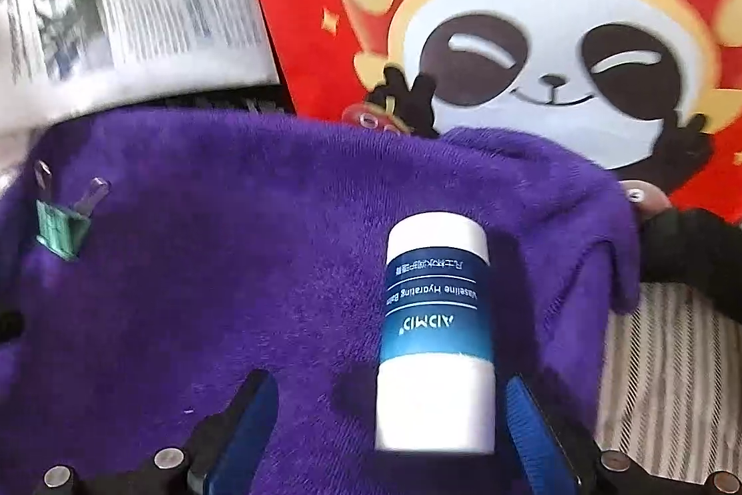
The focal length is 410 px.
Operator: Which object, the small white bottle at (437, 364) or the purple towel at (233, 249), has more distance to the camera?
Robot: The purple towel.
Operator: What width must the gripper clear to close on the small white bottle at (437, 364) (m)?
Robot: About 0.032 m.
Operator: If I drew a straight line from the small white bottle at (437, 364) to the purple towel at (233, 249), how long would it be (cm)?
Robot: About 10.8 cm.
